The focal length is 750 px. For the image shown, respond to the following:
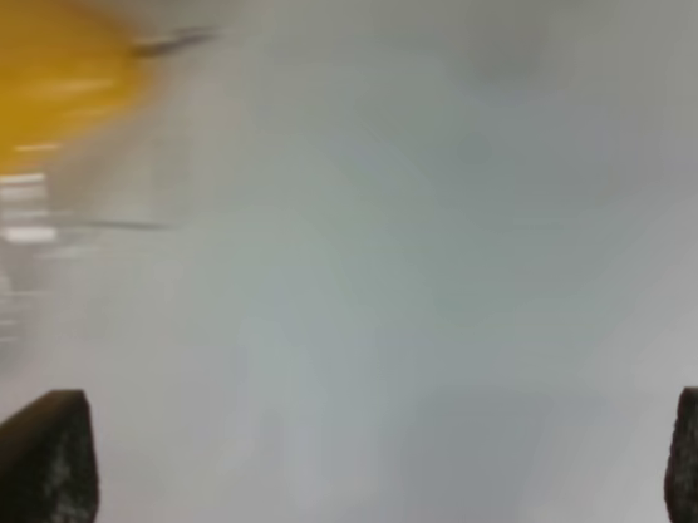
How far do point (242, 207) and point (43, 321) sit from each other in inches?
3.81

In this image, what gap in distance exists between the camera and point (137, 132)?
280 millimetres

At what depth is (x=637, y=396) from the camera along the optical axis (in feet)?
0.821

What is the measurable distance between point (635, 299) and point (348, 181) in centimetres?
10.2

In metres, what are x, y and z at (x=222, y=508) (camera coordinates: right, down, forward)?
(-0.047, 0.093, 0.288)

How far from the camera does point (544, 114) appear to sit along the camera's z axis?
24.2cm

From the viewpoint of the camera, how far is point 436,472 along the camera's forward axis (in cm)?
26.8

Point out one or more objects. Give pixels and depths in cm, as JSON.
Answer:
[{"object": "yellow fruit", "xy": [29, 83], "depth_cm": 23.6}]

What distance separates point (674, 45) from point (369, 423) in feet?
0.521

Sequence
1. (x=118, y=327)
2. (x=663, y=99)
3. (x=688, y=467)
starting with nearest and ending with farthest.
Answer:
(x=688, y=467), (x=663, y=99), (x=118, y=327)

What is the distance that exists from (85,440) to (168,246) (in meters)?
0.172

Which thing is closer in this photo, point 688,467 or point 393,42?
point 688,467

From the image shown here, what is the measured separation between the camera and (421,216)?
25.6cm

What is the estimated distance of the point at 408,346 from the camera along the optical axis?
26.4cm

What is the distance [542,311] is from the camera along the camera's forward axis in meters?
0.252

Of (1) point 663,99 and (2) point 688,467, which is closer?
(2) point 688,467

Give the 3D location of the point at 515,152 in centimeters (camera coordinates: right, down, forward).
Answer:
(5.4, -3.6, 24.6)

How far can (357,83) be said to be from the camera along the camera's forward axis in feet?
0.833
